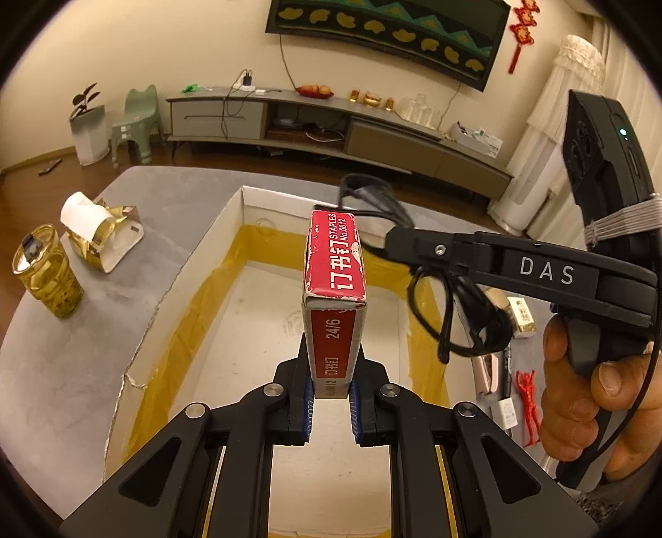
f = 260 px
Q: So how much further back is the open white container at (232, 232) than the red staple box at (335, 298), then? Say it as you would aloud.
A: One hundred eighty-eight millimetres
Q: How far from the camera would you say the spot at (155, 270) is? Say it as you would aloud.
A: Two hundred ninety-three millimetres
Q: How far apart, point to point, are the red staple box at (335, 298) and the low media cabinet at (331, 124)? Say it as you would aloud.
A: One thousand seven hundred twenty millimetres
